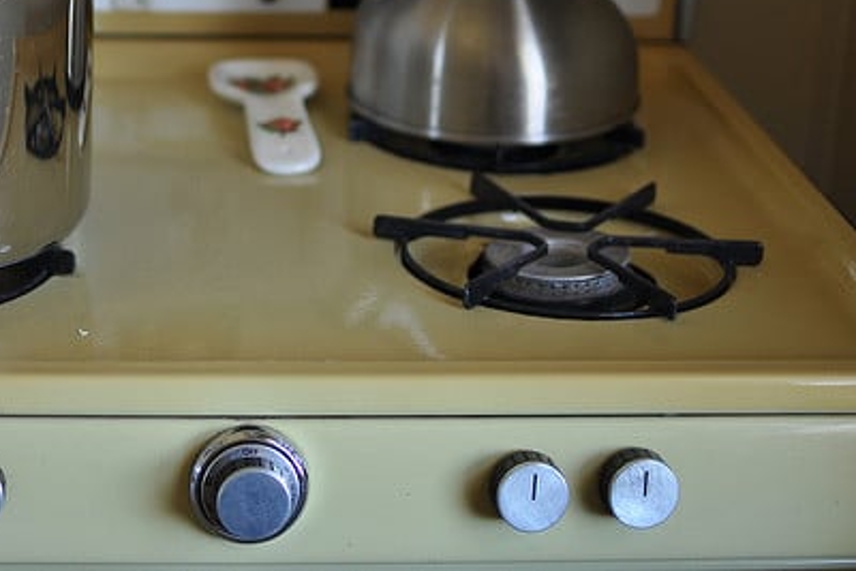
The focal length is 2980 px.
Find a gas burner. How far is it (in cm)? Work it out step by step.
Location: (563, 255)
Endpoints: (375, 229), (756, 264)
Size in pixels = sqrt((756 - 375)^2 + (264 - 229)^2) = 383 px
Physical size ≈ 23.8 cm
Distance = focal length * physical size / size in pixels = 2980 * 23.8 / 383 = 185.2 cm
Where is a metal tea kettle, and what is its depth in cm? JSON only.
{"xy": [486, 9], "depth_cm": 201.8}
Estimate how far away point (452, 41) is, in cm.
202.3
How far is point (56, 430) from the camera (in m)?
1.687
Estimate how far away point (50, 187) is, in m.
1.791
